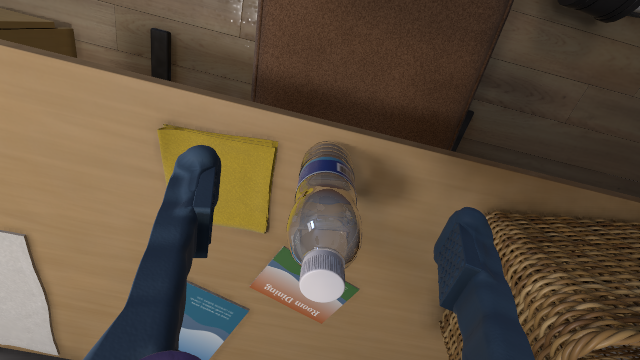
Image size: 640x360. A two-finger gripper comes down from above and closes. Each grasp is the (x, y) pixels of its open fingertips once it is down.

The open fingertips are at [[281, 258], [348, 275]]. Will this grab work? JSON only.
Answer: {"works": true}

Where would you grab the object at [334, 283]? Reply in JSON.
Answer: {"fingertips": [[274, 245], [369, 237]]}

